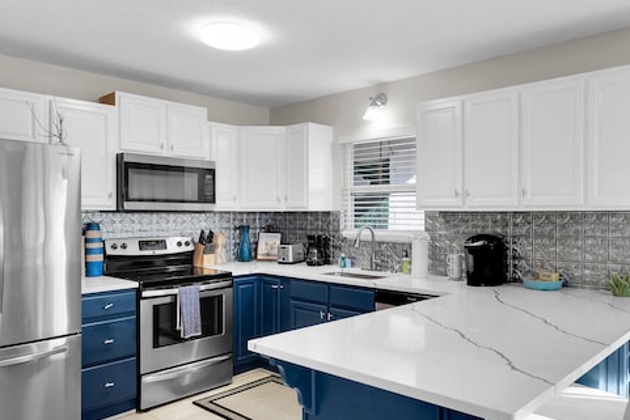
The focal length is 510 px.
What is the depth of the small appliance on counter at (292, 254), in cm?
463.7
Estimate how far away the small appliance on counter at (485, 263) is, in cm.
328.1
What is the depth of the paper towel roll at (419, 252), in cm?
374.8
